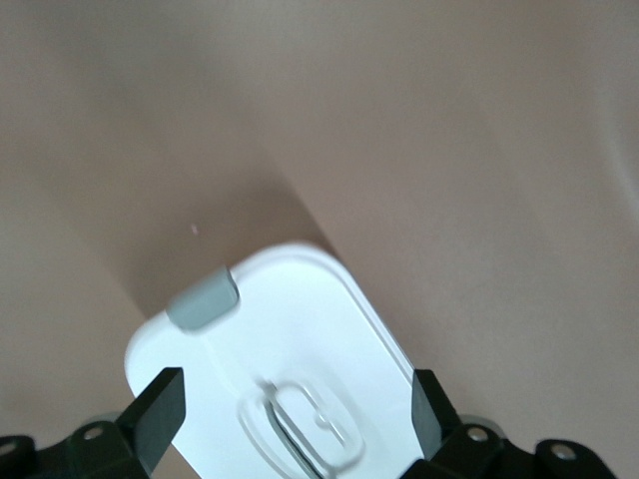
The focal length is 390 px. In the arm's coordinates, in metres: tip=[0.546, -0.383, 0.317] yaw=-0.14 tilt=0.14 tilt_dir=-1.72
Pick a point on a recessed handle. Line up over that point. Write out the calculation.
Recessed handle: at (306, 421)
Going straight down, the gripper lands at: (310, 275)
Gap right in the image ≈ -0.009 m
Gap up in the image ≈ -0.147 m
Image right, in the arm's axes = (cos(yaw), sin(yaw)) = (cos(-0.14), sin(-0.14)) = (0.990, -0.140)
Image up, in the arm's axes = (-sin(yaw), cos(yaw)) = (0.140, 0.990)
Move = gap right × image right + gap up × image up = -0.009 × (0.990, -0.140) + (-0.147) × (0.140, 0.990) = (-0.029, -0.144) m
Goal = tip + move = (0.546, -0.383) + (-0.029, -0.144) = (0.517, -0.527) m
Length of the move = √((-0.029)² + (-0.144)²) = 0.147 m
Lined up already (within 0.02 m)? 0.147 ≥ 0.02, so no
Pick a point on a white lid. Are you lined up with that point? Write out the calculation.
White lid: at (289, 340)
Going straight down, the gripper lands at: (310, 275)
Gap right in the image ≈ -0.020 m
Gap up in the image ≈ -0.059 m
Image right, in the arm's axes = (cos(yaw), sin(yaw)) = (cos(-0.14), sin(-0.14)) = (0.990, -0.140)
Image up, in the arm's axes = (-sin(yaw), cos(yaw)) = (0.140, 0.990)
Move = gap right × image right + gap up × image up = -0.020 × (0.990, -0.140) + (-0.059) × (0.140, 0.990) = (-0.028, -0.056) m
Goal = tip + move = (0.546, -0.383) + (-0.028, -0.056) = (0.518, -0.439) m
Length of the move = √((-0.028)² + (-0.056)²) = 0.063 m
Lined up (within 0.02 m)? 0.063 ≥ 0.02, so no
